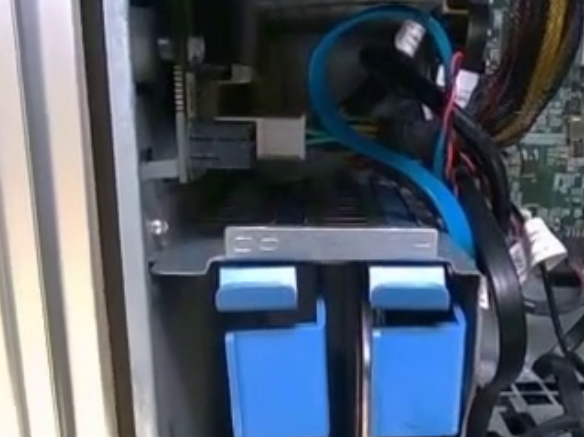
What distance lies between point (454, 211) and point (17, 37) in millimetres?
195

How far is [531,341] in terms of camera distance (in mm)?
291

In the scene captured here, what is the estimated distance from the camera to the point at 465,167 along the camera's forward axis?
0.678 feet

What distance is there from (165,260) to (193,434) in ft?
0.210

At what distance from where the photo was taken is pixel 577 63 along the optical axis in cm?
27.1

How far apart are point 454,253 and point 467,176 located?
2.26 inches

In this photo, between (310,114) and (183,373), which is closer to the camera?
(183,373)

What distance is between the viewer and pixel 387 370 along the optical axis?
0.503 ft

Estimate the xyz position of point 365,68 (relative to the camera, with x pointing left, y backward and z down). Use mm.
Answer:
(-22, -215, -43)

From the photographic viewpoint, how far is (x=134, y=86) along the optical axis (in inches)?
5.36

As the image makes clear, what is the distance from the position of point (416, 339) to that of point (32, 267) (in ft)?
0.697

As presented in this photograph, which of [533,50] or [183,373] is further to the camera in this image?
[533,50]

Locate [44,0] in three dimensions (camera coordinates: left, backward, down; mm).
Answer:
(93, -300, -82)

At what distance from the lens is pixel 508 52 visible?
0.699 ft

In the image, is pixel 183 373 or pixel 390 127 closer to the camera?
pixel 183 373

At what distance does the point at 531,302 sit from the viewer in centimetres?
28.6

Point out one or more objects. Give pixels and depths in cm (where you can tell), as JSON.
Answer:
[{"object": "blue wire", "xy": [383, 154]}, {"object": "disk", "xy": [416, 373], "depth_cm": 15.3}]

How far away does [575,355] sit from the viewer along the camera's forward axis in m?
0.290
